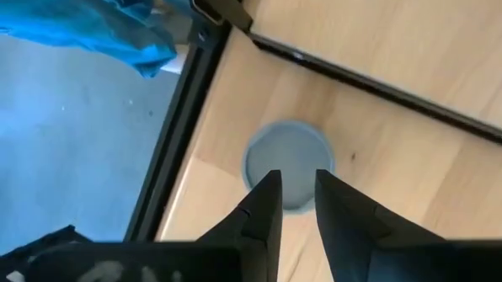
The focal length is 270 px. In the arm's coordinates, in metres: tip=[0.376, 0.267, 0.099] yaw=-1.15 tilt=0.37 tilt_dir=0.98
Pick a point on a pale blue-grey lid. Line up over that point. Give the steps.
Pale blue-grey lid: pixel (289, 147)
Where the gripper would land: (308, 159)
Offset right in the picture ≈ -0.013 m
Offset up in the picture ≈ 0.007 m
Picture right, in the arm's axes = (cos(yaw), sin(yaw)) = (cos(-1.15), sin(-1.15)) = (0.408, -0.913)
Picture up, in the arm's axes = (-sin(yaw), cos(yaw)) = (0.913, 0.408)
Move = offset right × picture right + offset up × picture up = -0.013 × (0.408, -0.913) + 0.007 × (0.913, 0.408) = (0.001, 0.015) m
Target = tip + move = (0.376, 0.267) + (0.001, 0.015) = (0.377, 0.282) m
Distance to move = √(0.001² + 0.015²) = 0.015 m
Already lined up (within 0.02 m)? 0.015 < 0.02, so yes
